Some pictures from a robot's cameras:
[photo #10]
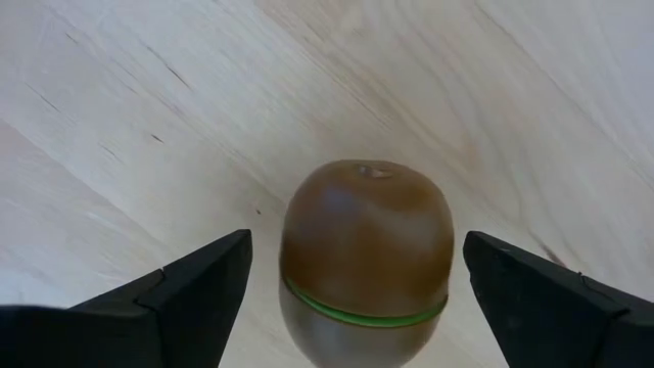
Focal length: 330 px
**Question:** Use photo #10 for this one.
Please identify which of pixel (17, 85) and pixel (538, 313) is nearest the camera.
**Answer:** Pixel (538, 313)

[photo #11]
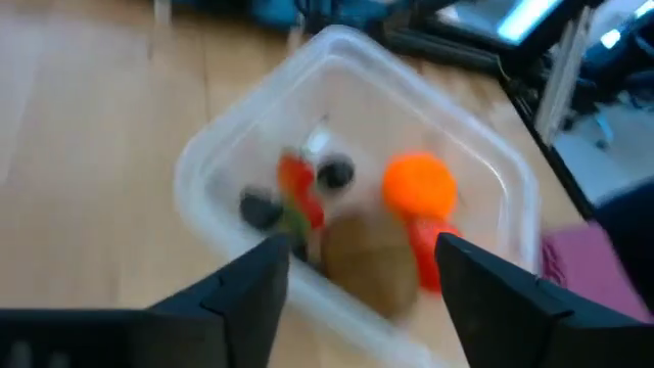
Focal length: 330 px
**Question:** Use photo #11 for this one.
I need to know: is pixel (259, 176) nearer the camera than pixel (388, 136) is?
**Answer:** Yes

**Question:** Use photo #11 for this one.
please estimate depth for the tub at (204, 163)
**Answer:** 13.0cm

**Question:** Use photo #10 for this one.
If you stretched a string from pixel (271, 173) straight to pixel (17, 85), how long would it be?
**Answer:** 10.8cm

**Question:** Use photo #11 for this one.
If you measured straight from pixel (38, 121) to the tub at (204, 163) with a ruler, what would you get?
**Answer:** 13.6cm

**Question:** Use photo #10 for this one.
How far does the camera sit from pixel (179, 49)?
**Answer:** 12.4cm

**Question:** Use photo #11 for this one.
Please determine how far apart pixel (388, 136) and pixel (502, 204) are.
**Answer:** 9.0cm

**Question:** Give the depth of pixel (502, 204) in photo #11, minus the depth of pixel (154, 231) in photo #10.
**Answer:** 7.5cm

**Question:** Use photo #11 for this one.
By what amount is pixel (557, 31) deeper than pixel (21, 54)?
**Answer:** 16.6cm

